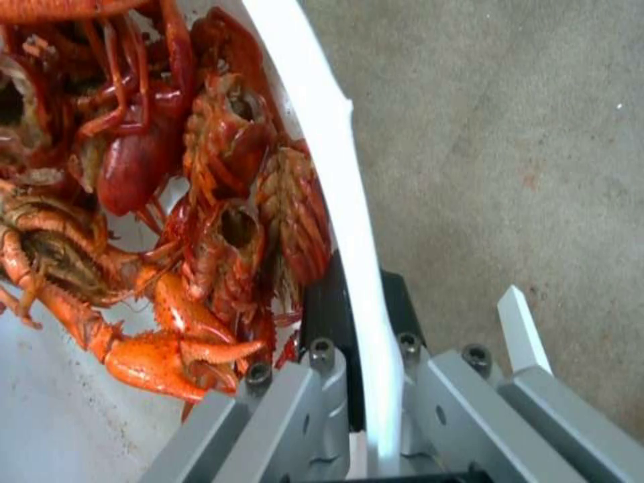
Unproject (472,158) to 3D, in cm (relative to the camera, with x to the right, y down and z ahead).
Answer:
(30.1, -12.7, 66.1)

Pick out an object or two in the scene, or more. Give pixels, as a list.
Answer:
- white round container (335, 174)
- red-orange shrimp (200, 201)

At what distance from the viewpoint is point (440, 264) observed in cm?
71.9

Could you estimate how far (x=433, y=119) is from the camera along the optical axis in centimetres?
67.2

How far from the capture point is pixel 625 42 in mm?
559

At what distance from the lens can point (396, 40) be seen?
66.6 centimetres

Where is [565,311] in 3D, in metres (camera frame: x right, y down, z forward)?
(0.488, 0.103, 0.662)

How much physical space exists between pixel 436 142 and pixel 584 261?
1.079 ft

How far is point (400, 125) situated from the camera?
2.278 ft

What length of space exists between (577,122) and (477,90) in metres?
0.177

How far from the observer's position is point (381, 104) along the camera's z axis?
2.292ft

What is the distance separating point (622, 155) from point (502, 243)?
0.727ft

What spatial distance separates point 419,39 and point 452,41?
6.2 centimetres

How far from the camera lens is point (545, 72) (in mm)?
598

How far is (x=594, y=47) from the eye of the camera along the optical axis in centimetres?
57.3
